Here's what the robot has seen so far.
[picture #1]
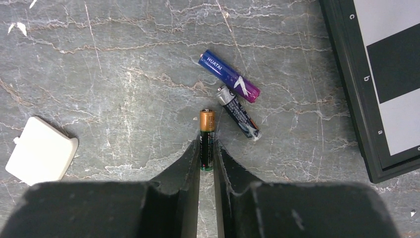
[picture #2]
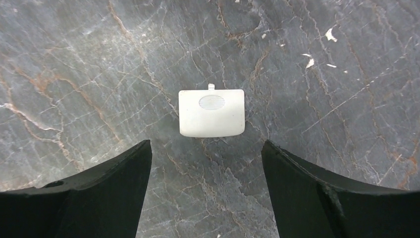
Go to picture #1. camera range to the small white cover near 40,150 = 0.148 m
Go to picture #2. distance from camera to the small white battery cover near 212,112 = 0.160 m
